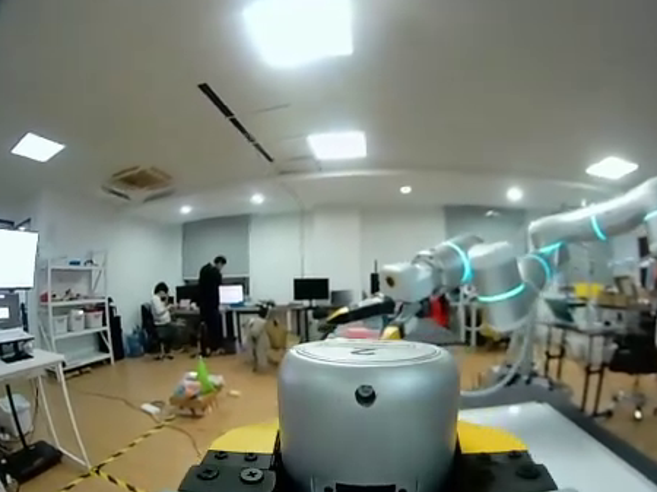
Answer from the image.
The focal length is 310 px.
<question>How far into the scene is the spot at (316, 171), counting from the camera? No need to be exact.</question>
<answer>4.1 meters</answer>
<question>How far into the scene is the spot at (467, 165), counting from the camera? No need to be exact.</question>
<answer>3.7 meters</answer>
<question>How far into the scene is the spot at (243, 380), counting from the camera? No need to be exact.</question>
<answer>3.3 meters</answer>
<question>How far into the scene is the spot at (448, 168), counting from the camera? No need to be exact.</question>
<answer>3.8 meters</answer>
